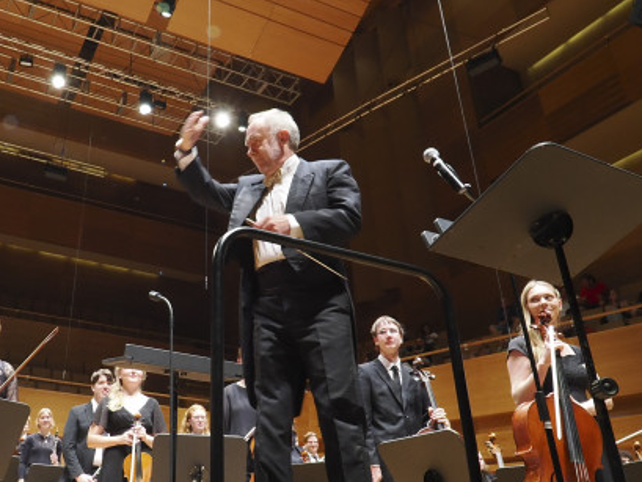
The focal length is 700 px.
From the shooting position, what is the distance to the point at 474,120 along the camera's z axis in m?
10.5

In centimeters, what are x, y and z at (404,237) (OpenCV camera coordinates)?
(104, -5, 1033)

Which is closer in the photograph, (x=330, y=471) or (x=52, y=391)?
(x=330, y=471)

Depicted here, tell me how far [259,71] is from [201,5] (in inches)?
87.2

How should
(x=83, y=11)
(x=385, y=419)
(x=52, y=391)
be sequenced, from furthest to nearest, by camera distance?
(x=52, y=391)
(x=83, y=11)
(x=385, y=419)

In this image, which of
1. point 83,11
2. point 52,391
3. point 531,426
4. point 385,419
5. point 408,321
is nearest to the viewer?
point 531,426

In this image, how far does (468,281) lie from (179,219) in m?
5.15

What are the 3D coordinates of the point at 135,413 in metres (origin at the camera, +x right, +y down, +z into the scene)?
(-1.19, 1.11, 4.36)

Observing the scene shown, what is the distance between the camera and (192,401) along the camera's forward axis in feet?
38.8

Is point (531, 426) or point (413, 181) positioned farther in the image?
point (413, 181)

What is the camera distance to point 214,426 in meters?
1.47

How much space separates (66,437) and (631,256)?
8.25 meters

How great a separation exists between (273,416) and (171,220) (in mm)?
11228

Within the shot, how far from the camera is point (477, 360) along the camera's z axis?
373 inches

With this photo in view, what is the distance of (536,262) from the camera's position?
192cm

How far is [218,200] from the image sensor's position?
2.50 meters

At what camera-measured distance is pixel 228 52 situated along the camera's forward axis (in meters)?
7.67

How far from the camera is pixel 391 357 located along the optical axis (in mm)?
4310

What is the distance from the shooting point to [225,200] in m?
2.49

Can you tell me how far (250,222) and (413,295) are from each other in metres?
9.78

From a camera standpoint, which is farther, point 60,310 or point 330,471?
point 60,310

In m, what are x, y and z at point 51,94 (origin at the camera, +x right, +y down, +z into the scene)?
(-3.78, -2.05, 9.25)

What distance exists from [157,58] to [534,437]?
681 centimetres
